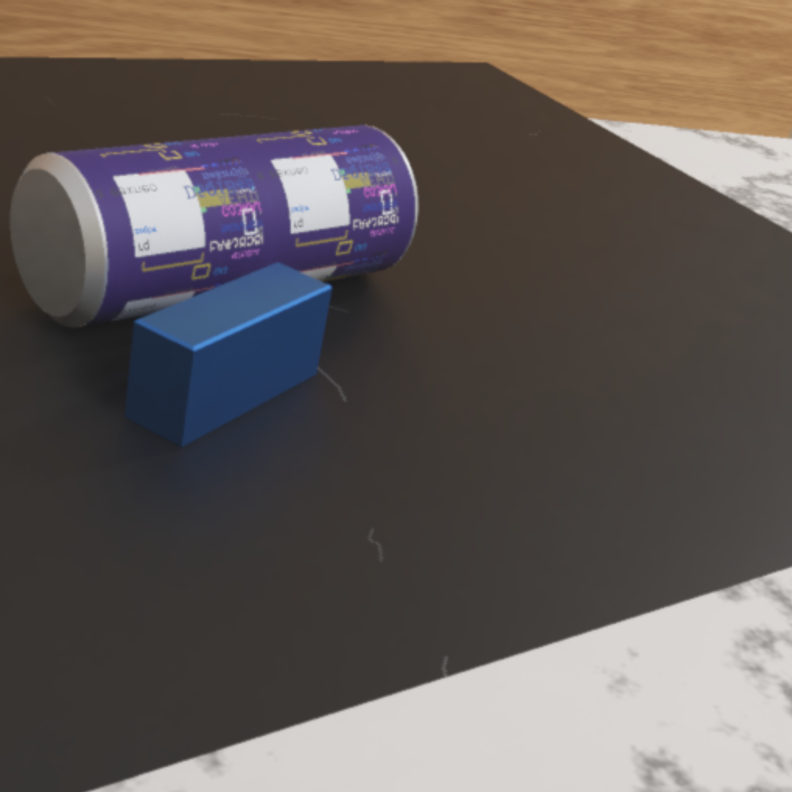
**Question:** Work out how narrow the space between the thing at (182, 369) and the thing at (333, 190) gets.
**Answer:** 1.6 cm

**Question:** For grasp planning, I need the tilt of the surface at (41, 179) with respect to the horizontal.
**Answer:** 90 degrees

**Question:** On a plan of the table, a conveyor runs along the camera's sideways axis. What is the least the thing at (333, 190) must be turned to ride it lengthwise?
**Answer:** 42 degrees

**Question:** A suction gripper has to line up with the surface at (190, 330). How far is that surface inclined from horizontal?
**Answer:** 0 degrees

